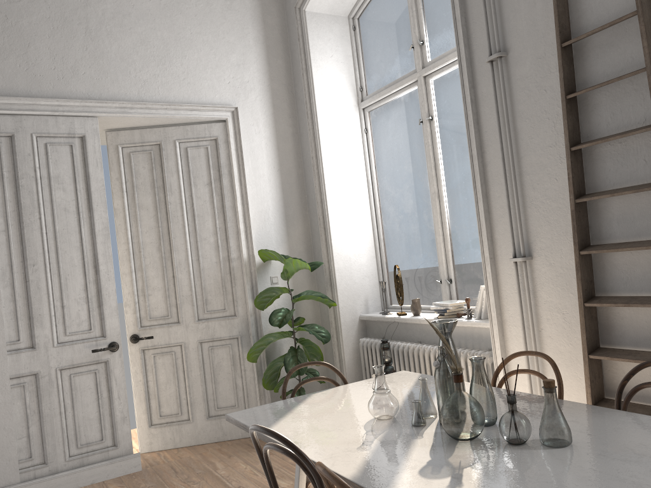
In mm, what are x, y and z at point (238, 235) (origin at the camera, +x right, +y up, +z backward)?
(-769, 119, -4995)

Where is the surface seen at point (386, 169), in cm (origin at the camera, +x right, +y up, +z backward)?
(55, 72, -508)

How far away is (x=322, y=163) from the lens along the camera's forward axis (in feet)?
16.6

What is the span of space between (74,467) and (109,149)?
2.60 m

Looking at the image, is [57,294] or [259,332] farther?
[259,332]

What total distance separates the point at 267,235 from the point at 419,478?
11.8 feet

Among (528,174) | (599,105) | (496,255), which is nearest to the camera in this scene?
(599,105)

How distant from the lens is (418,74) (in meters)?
4.53

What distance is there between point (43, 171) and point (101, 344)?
139cm

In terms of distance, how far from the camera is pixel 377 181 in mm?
5218

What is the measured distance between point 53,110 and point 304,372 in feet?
9.22

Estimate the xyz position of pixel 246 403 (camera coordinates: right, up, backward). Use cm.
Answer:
(-70, -136, -497)

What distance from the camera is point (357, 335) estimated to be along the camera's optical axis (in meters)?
5.10

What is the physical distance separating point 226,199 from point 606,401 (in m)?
3.39

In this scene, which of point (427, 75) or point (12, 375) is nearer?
point (12, 375)

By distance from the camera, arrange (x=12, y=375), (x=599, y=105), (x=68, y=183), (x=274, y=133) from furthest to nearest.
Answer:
(x=274, y=133)
(x=68, y=183)
(x=12, y=375)
(x=599, y=105)

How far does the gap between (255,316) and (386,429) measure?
291 centimetres

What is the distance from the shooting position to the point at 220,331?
4956 mm

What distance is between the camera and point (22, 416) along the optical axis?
4.10 meters

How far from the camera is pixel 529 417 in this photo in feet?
7.14

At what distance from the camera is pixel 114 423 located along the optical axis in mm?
4392

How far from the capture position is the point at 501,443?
6.36 feet
